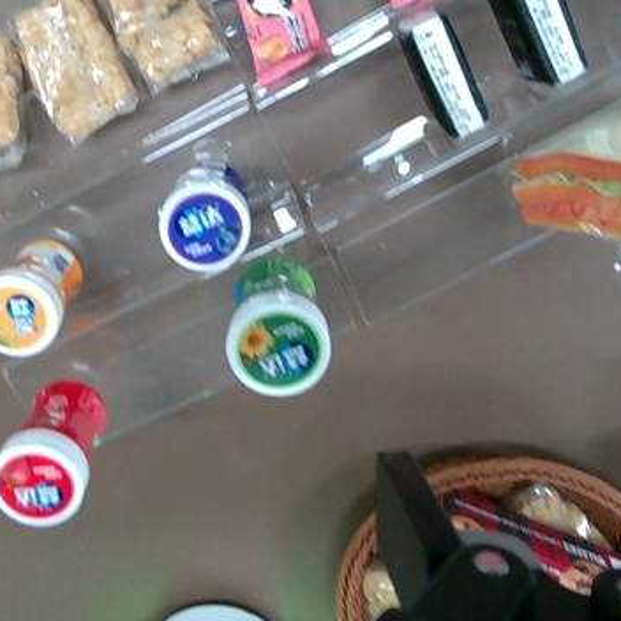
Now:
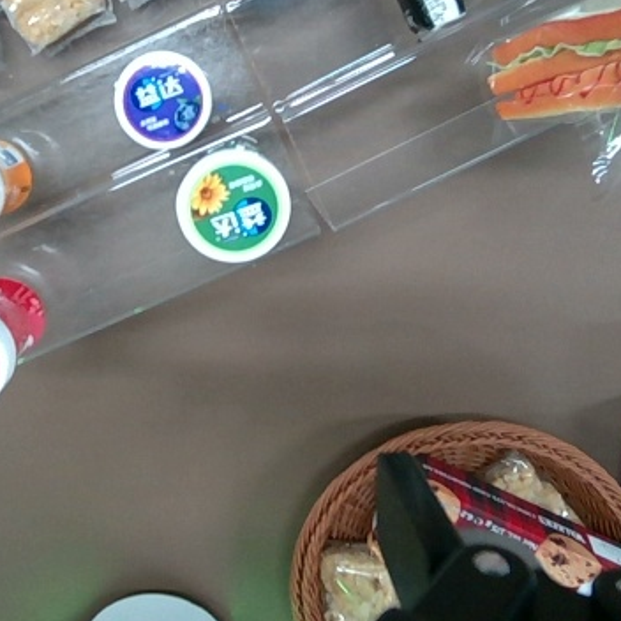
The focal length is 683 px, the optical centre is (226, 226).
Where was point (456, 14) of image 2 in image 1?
[480, 124]
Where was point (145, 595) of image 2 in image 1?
[206, 606]
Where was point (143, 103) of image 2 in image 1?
[187, 232]
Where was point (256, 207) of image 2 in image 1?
[299, 349]
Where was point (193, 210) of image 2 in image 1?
[241, 354]
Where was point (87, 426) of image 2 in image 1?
[142, 465]
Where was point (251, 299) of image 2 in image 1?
hidden
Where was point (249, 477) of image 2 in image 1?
[294, 503]
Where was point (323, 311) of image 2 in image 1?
[357, 357]
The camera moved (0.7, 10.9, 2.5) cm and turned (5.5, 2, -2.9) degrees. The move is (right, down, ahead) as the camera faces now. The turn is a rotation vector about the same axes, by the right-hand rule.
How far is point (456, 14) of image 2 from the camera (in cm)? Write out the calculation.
Same point in image 1: (480, 124)
Lens distortion: small
Without the rotation = (480, 124) rotated by (-5.5, -2, 2.9) degrees = (454, 203)
Shift in y = 203 - 14 = 189 px
Pixels from centre = 203 - 226 = -23 px
Depth = (focal length * move down - pixels from centre * move ahead) / shift = (683 * 10.9 - (-23) * 2.5) / 189 = (7444.7 - (-57.5)) / 189 = 7502.2 / 189 = 39.7 cm
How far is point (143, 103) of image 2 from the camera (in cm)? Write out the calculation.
Same point in image 1: (187, 232)
Lens distortion: small
Without the rotation = (187, 232) rotated by (-5.5, -2, 2.9) degrees = (161, 295)
Shift in y = 295 - 103 = 192 px
Pixels from centre = 295 - 226 = 69 px
Depth = (focal length * move down - pixels from centre * move ahead) / shift = (683 * 10.9 - 69 * 2.5) / 192 = (7444.7 - 172.5) / 192 = 7272.2 / 192 = 37.9 cm
